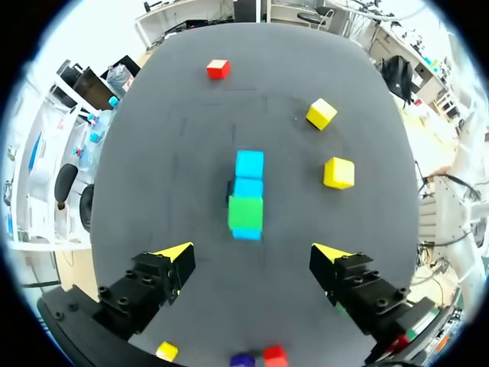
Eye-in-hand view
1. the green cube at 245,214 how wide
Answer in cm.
3.1 cm
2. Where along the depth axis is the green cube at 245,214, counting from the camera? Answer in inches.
5.7 in
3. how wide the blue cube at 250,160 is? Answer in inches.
1.2 in
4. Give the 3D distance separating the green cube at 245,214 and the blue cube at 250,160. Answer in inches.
2.6 in
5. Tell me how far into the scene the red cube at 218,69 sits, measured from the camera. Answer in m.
0.222 m
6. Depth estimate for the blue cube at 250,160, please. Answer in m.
0.184 m
